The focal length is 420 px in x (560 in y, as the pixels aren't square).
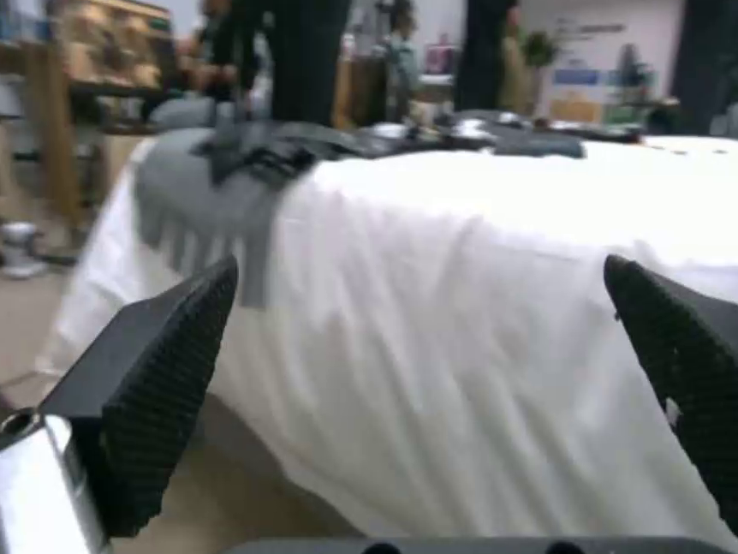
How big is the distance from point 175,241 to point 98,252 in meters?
0.212

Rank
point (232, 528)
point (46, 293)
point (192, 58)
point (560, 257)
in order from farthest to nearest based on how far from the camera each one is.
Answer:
1. point (192, 58)
2. point (46, 293)
3. point (232, 528)
4. point (560, 257)

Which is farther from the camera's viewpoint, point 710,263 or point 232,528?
point 232,528

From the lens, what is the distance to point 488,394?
356 mm

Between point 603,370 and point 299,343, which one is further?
point 299,343

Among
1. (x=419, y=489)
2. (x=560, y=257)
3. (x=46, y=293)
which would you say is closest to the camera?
(x=560, y=257)

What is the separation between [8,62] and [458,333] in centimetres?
269.5

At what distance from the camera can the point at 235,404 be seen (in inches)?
25.76

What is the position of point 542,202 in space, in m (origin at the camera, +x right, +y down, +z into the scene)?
(0.150, -0.049, 0.353)

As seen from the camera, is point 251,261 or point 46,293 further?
point 46,293

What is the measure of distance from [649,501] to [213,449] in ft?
2.878

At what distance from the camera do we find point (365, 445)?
1.514 feet

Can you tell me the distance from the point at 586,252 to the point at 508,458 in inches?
5.62

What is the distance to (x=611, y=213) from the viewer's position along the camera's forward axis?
31.9cm

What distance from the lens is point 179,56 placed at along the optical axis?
2.107 metres

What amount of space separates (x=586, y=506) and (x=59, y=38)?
2.166 meters

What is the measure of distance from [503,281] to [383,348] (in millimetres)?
140

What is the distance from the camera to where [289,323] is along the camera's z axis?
0.527 m

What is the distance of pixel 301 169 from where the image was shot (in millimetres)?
539

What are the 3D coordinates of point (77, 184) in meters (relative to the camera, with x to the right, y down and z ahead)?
(-1.592, -0.380, 2.296)

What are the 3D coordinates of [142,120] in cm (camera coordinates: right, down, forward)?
(-110.9, -57.7, 204.7)

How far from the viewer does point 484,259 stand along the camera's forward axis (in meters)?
0.363

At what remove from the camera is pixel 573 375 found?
312 millimetres
